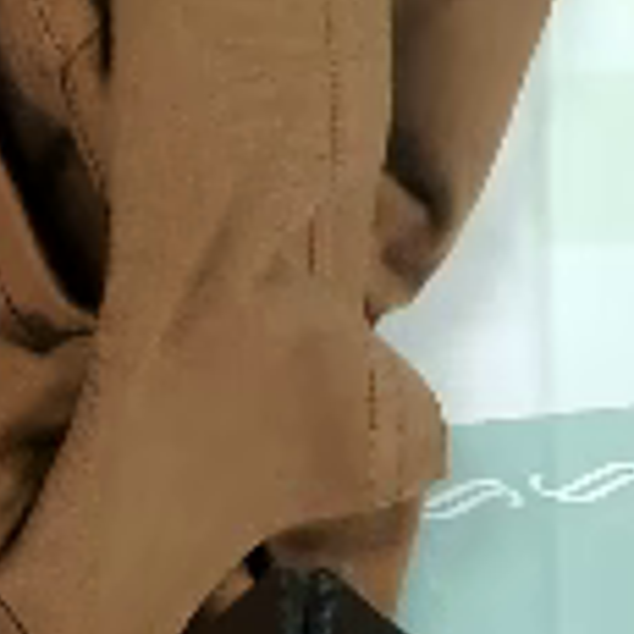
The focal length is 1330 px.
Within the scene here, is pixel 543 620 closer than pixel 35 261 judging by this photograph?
No

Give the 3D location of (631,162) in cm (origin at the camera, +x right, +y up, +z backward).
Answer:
(7.3, 3.6, -31.1)

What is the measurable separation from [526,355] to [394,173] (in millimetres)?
61

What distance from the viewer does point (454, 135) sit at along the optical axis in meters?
0.277

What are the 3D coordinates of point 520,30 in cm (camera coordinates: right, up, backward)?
(4.2, 5.9, -27.6)

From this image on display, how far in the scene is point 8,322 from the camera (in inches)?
9.37

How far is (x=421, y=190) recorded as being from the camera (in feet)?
0.926

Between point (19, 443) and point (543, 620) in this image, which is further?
point (543, 620)

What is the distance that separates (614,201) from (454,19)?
0.221 ft

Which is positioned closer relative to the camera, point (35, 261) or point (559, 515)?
point (35, 261)

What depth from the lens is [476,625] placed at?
0.324 m

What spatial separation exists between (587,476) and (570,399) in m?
0.020

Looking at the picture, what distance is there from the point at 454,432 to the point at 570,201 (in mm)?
60

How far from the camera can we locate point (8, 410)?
228 mm

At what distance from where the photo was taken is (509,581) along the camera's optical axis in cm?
32.4

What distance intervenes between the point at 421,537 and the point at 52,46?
0.150m

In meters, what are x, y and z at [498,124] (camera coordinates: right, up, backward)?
(0.038, 0.040, -0.282)

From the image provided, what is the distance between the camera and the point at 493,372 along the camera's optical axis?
1.031 ft

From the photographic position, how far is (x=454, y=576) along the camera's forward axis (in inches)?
12.66

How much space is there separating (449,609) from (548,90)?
126mm

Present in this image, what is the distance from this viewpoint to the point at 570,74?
0.305 metres
